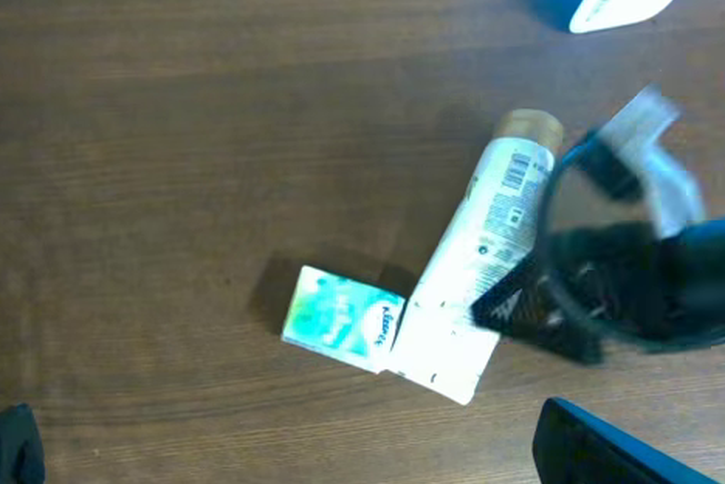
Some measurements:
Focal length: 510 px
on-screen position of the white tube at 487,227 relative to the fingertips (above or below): above
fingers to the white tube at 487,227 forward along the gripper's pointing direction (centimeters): 25.0
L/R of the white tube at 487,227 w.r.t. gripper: right
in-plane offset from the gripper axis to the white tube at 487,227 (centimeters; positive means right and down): (13.6, 6.5)
